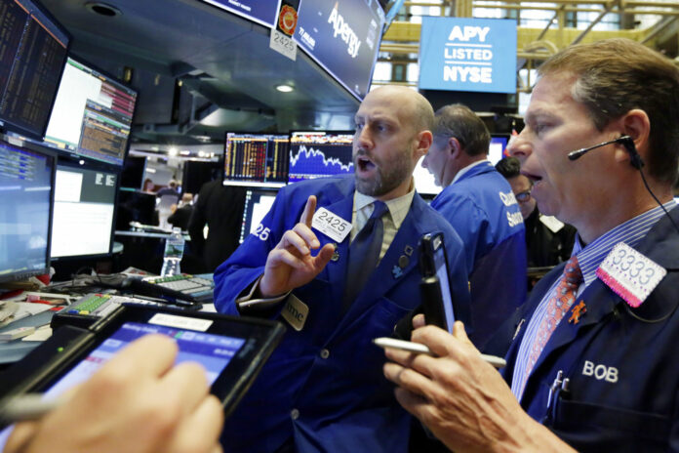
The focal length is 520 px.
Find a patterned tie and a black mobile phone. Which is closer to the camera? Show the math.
Patterned tie: at (555, 309), depth ≈ 72.6 cm
Black mobile phone: at (435, 282), depth ≈ 54.4 cm
Compare the depths: 54.4 < 72.6
Answer: black mobile phone
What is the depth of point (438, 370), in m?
0.526
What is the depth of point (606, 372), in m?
0.587
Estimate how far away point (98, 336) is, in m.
0.448
